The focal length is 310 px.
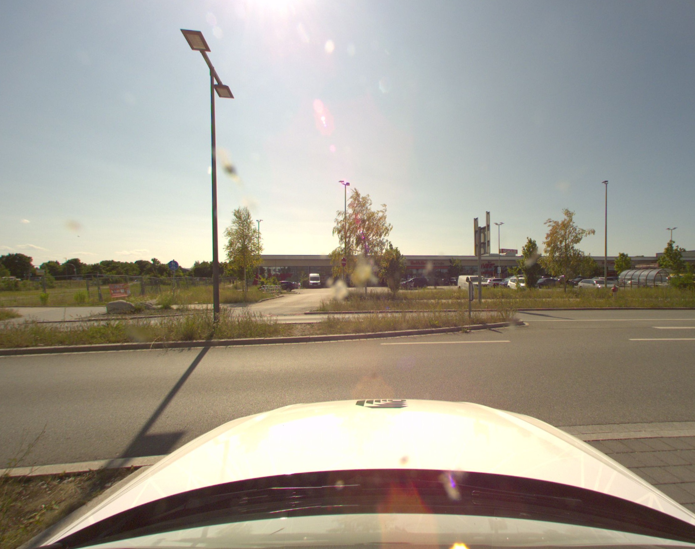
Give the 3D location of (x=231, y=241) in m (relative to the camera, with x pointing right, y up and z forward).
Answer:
(-8.23, 2.34, 23.24)

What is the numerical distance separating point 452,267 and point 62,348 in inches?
2527

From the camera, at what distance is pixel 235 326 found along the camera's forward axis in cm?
786

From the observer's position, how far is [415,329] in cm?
806

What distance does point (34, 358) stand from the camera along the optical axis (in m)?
6.67

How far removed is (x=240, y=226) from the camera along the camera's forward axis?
74.6ft

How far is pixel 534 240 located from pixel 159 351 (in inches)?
1146

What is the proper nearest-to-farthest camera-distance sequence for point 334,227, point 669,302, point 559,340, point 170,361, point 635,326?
point 170,361
point 559,340
point 635,326
point 669,302
point 334,227

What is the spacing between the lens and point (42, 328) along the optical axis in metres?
8.29

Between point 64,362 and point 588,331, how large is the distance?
12.1 meters

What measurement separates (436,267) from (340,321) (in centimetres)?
6478

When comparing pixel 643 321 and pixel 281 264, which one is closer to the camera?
pixel 643 321

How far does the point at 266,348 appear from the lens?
268 inches

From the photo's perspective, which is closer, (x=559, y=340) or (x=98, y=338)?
(x=559, y=340)

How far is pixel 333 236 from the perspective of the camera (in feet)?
76.1

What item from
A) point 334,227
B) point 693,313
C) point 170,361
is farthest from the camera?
point 334,227

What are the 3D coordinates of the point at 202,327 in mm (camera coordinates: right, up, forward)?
(-3526, -1301, 7940)

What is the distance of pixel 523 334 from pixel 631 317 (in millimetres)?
6895

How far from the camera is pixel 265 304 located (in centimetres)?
1821

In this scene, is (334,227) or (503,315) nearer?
(503,315)

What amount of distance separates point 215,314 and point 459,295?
15399mm

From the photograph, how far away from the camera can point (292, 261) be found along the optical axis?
6697cm

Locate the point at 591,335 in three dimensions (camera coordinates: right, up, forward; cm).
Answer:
(622, -154, 722)
